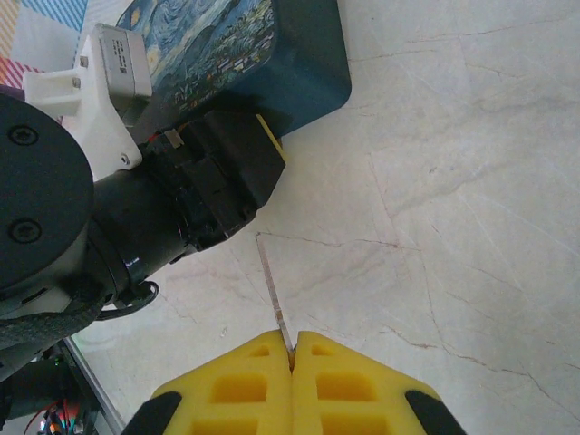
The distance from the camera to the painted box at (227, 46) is 19.3 cm.
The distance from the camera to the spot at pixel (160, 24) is 24.5 cm.
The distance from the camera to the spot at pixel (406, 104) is 20.3 cm.
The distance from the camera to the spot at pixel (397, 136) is 20.5 cm.
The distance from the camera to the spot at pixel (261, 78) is 18.2 cm.
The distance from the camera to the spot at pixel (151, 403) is 6.1 cm.
